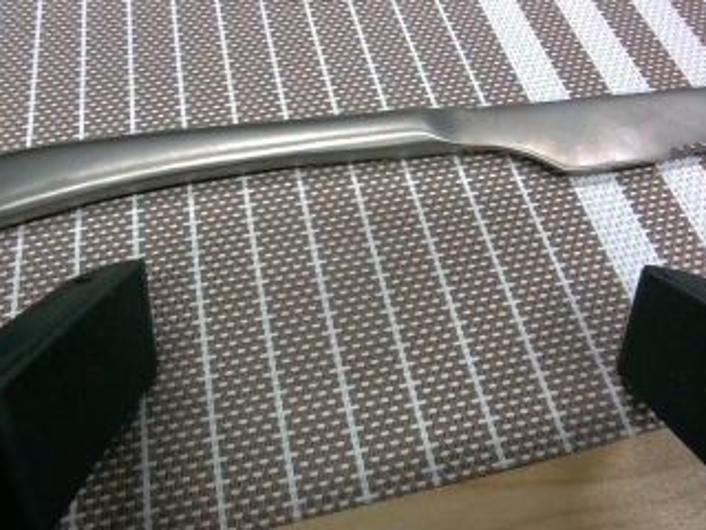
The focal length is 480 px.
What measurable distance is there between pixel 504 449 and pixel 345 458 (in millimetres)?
29

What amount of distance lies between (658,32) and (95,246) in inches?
6.34

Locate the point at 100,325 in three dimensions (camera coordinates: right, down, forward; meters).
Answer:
(-0.037, 0.009, 0.069)

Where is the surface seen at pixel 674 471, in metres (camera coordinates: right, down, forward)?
(0.059, 0.038, 0.088)

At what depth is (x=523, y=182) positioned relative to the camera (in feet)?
0.375

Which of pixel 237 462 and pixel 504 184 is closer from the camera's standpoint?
pixel 237 462

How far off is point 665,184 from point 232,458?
0.115 meters

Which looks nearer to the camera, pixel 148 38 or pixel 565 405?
pixel 565 405

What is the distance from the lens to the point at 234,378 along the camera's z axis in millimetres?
93

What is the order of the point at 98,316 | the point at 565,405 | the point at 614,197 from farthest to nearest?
the point at 614,197
the point at 565,405
the point at 98,316

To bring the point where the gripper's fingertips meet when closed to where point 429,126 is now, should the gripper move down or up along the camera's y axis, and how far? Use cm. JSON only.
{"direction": "up", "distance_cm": 4.0}

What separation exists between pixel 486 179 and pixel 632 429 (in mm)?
60

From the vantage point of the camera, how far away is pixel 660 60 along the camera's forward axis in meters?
0.133

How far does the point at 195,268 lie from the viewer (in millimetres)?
103

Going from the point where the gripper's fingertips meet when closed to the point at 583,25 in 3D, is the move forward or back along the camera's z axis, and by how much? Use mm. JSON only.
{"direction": "forward", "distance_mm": 25}

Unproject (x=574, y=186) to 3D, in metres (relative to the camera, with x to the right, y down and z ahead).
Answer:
(0.052, -0.019, 0.114)

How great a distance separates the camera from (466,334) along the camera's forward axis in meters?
0.098

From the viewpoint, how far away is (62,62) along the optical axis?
0.416 ft

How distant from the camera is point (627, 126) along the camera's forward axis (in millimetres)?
117

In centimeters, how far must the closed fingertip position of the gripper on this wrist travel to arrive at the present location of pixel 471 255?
2.3

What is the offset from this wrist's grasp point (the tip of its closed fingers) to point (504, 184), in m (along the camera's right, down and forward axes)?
(0.029, -0.027, 0.000)

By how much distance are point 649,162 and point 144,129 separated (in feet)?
0.406

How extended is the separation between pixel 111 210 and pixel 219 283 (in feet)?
0.106

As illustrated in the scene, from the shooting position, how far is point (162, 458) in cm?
8.6

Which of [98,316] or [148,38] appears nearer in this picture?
[98,316]

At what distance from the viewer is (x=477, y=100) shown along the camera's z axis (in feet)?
0.410

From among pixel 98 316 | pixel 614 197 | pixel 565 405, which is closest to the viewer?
pixel 98 316
